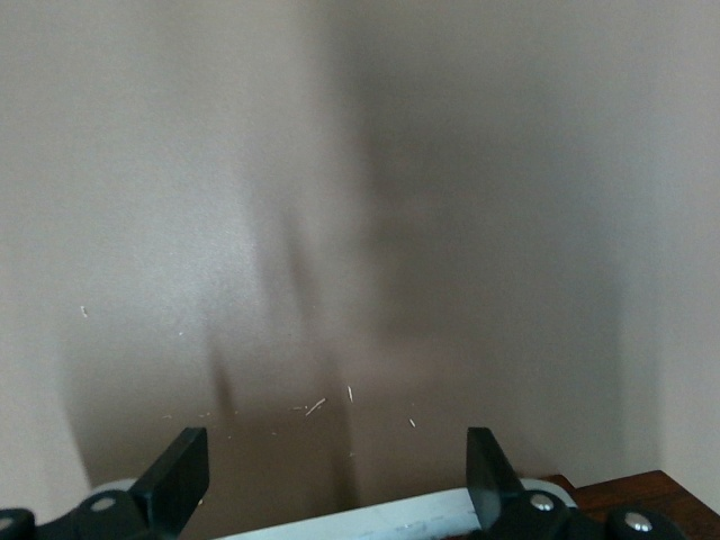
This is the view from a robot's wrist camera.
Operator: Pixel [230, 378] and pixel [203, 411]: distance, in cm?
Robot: 2.8 cm
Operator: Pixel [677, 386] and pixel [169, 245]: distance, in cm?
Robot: 35.6 cm
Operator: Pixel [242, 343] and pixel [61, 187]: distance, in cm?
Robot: 13.5 cm
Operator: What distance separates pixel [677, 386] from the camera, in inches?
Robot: 12.1 in
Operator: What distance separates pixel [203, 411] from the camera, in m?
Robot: 0.276 m
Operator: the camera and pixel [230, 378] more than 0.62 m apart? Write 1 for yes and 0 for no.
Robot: 0
